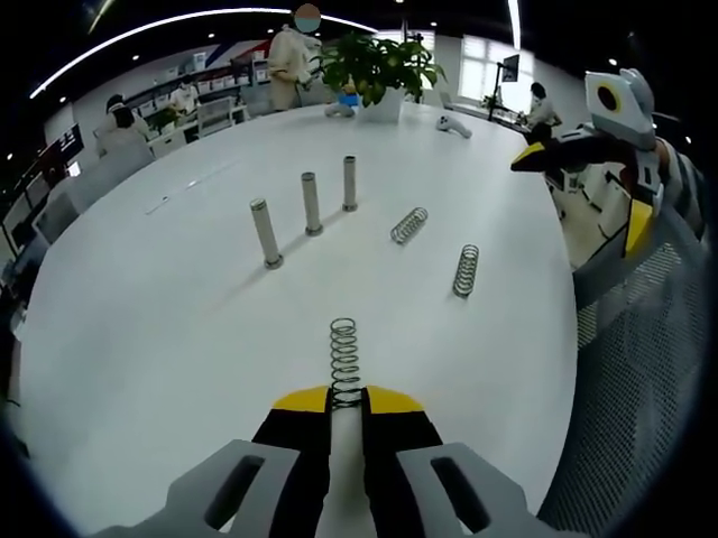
- Report the depth value at the spot at (414, 297).
- roughly 0.168 m
- Find the depth of the spot at (177, 297).
- roughly 0.165 m
- How far does the spot at (369, 169) lie from the point of view of this shot?
- roughly 0.334 m
- Taking depth into account, what's the distance between the spot at (369, 169) and the spot at (419, 150)?
- roughly 0.171 m
- depth of the spot at (454, 166)
- roughly 0.371 m
- Depth of the spot at (419, 150) from the viewer?
- roughly 0.422 m
- From this vantage point, how far off is the spot at (297, 413)?
- roughly 0.077 m
- I want to know how far the spot at (411, 380) is from the camera.
- roughly 0.126 m
